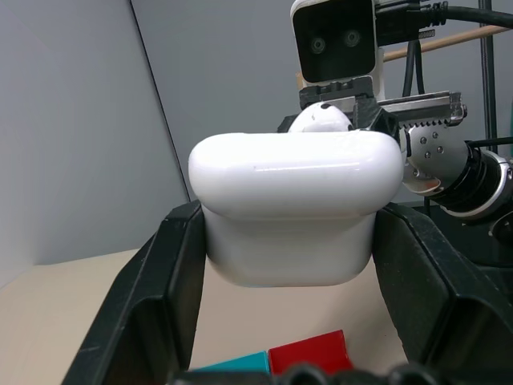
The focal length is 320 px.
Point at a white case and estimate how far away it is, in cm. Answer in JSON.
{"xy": [295, 207], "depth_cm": 7.3}
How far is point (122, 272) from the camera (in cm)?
6.5
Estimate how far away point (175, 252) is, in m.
0.070
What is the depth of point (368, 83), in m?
0.151
